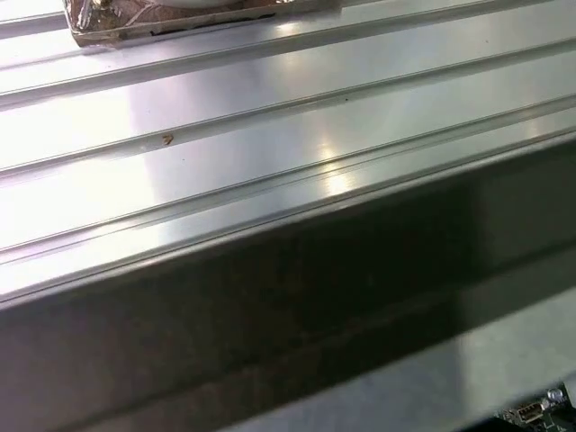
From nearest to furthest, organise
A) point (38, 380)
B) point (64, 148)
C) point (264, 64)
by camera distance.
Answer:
point (38, 380), point (64, 148), point (264, 64)

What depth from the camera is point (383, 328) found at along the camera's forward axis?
0.19m

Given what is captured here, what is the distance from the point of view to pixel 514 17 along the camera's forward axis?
0.24 metres

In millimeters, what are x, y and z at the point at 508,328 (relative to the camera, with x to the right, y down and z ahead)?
(124, 60, 197)

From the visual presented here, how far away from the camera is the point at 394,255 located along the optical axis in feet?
0.63

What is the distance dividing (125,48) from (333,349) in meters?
0.20

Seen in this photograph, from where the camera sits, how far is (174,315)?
17.1 cm

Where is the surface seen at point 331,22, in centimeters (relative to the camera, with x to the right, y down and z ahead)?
(2.7, -12.1, 21.5)

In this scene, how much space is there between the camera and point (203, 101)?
0.646ft

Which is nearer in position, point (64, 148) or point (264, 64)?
point (64, 148)

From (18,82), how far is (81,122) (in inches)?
1.48

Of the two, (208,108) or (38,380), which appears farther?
(208,108)

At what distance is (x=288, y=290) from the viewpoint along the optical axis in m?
0.18

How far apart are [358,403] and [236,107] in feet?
0.56

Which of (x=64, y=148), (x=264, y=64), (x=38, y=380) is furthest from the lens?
(x=264, y=64)

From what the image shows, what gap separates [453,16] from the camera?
231 millimetres

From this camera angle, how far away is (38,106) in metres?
0.18

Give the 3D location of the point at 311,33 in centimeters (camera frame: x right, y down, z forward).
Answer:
(1.5, -11.2, 21.2)

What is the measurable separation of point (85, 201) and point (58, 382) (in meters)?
0.09

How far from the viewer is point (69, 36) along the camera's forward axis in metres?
0.19

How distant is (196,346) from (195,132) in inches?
4.35

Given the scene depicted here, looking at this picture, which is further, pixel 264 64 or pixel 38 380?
pixel 264 64

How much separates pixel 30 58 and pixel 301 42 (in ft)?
0.48
